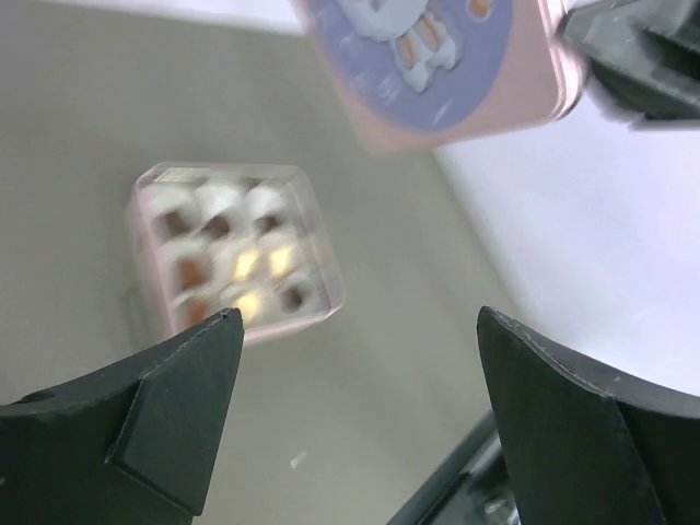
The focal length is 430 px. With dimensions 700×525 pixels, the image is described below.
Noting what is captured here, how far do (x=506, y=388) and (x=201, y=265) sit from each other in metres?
0.373

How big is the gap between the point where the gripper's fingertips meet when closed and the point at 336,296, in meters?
0.351

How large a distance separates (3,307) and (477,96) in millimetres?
394

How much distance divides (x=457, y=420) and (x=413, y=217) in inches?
12.60

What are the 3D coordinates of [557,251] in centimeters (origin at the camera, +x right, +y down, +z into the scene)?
(38.8, -2.4, 81.9)

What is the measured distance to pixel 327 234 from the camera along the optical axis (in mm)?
583

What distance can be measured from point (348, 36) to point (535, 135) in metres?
0.623

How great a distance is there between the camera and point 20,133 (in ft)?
1.322

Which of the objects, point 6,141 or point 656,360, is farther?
point 656,360

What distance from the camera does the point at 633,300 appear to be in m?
0.750

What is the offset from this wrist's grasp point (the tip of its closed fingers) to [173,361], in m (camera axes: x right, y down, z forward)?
(-0.043, 0.003, -0.052)

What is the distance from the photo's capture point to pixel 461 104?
236 millimetres

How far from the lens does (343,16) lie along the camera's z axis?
0.267 meters

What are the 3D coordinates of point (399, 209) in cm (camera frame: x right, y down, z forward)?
(7.1, -8.7, 69.3)

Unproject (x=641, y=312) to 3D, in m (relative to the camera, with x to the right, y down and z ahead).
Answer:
(0.503, 0.086, 0.745)

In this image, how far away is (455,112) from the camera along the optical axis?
24.0cm

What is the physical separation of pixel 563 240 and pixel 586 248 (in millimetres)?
43

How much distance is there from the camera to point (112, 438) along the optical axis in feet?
0.240

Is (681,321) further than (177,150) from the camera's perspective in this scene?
Yes

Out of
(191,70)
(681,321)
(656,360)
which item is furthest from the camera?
(656,360)

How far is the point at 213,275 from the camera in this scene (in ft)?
1.429

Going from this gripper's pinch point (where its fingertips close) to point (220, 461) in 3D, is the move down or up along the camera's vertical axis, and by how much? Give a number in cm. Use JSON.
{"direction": "down", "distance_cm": 16.7}

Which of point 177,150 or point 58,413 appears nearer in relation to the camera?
point 58,413

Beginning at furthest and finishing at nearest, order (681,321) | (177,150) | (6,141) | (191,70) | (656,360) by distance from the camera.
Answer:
(656,360)
(681,321)
(191,70)
(177,150)
(6,141)

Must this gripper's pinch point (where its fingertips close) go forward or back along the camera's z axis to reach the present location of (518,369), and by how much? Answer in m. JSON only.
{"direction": "back", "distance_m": 0.039}

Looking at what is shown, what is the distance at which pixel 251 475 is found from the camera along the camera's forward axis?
410 mm

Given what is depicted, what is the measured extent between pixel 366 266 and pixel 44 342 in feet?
1.237
